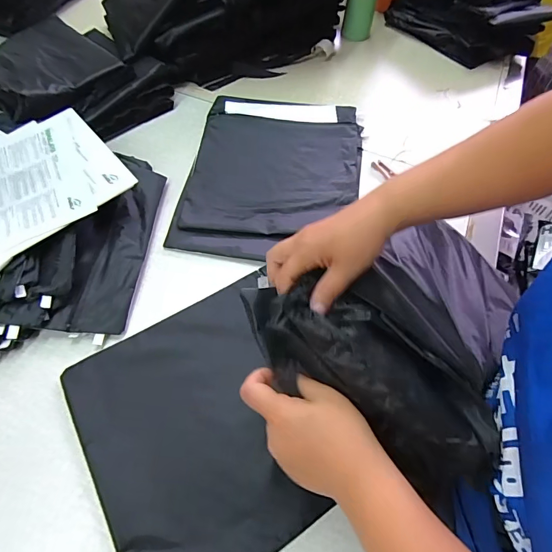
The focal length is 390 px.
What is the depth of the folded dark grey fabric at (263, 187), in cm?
65.7
